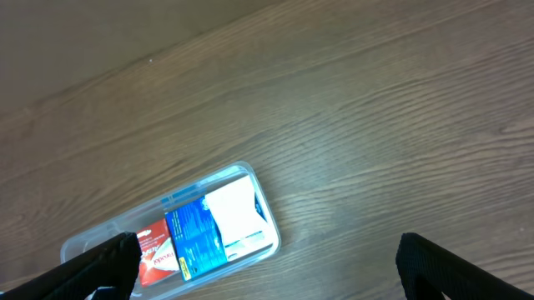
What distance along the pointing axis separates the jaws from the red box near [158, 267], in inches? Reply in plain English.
The remaining forward travel before the fingers are even with the red box near [158, 267] is 9.5 in.
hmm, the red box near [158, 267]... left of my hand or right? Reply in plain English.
In this image, the red box near [158, 267] sits on the gripper's left.
